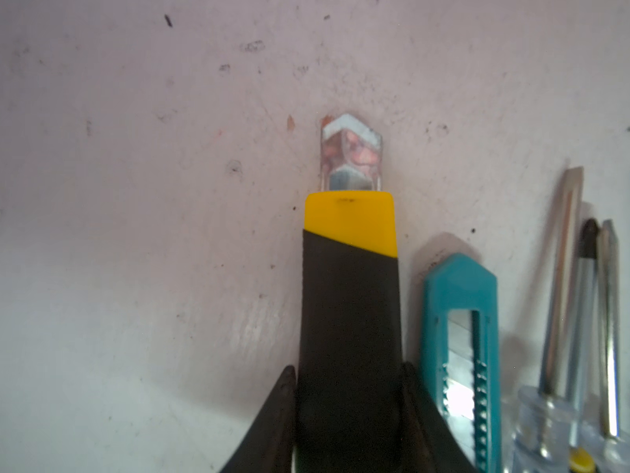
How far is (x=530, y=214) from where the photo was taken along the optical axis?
0.084 meters

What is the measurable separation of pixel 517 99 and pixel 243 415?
0.147 metres

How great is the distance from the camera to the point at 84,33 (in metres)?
0.099

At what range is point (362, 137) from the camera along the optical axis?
0.276 ft

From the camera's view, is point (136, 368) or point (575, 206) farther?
point (136, 368)

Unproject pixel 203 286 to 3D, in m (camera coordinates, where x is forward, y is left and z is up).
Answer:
(0.104, 0.041, -0.017)

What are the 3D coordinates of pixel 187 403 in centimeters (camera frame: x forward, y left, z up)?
(11.0, 4.9, -6.1)

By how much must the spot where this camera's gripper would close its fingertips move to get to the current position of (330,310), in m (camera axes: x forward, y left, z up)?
(-0.014, 0.004, 0.028)

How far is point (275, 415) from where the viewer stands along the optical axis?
0.236ft

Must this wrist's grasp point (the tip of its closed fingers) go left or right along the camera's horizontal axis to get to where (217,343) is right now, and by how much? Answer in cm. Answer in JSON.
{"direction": "left", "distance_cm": 4.6}

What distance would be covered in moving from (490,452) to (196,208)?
12.8cm

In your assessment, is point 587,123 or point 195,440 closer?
point 587,123

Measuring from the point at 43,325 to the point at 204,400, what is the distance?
0.068 m

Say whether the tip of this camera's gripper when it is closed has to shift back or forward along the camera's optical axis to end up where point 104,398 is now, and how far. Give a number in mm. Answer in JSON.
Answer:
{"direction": "forward", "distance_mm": 20}

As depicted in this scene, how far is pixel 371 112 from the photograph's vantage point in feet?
0.290

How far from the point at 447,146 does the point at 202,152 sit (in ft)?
0.282

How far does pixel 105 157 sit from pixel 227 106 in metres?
0.048

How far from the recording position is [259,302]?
0.102 m

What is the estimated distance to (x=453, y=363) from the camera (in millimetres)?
88

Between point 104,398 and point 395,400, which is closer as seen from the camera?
point 395,400

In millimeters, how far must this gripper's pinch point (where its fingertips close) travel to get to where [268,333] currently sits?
31

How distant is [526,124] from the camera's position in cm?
8.2

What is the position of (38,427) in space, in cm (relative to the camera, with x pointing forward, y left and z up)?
(12.0, 11.0, -7.2)

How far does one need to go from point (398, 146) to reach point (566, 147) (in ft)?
0.187

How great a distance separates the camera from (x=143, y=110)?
9.9cm
